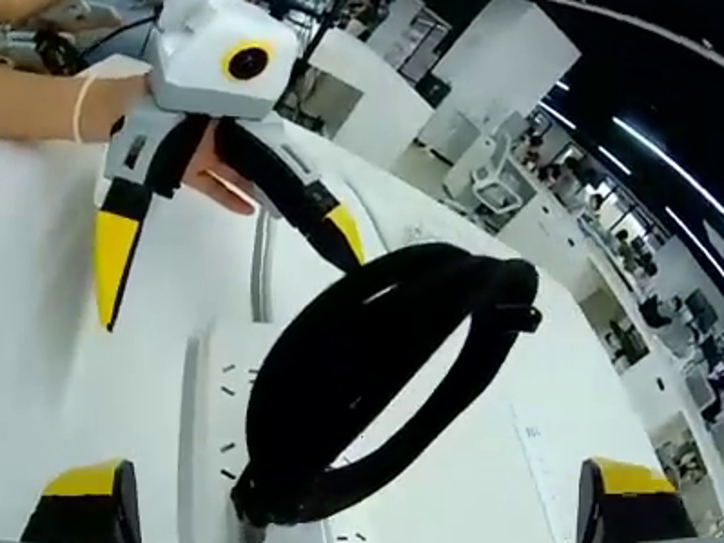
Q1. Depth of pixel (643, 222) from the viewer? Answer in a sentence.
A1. It's about 4.1 metres away.

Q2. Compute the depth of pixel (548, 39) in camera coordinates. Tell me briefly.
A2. Roughly 3.6 metres from the viewpoint.

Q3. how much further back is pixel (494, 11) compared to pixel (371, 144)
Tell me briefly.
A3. About 1.7 metres.

